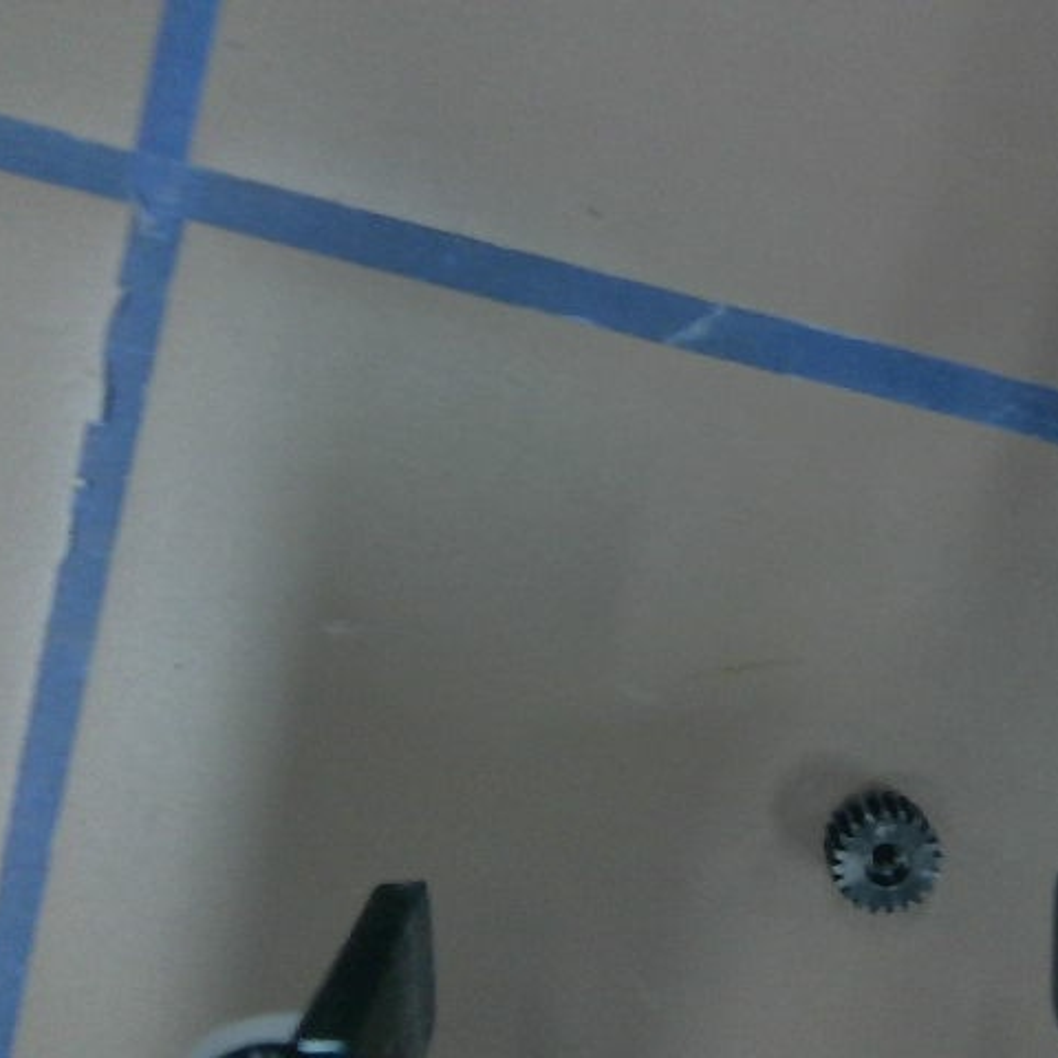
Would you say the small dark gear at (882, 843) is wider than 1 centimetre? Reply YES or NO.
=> YES
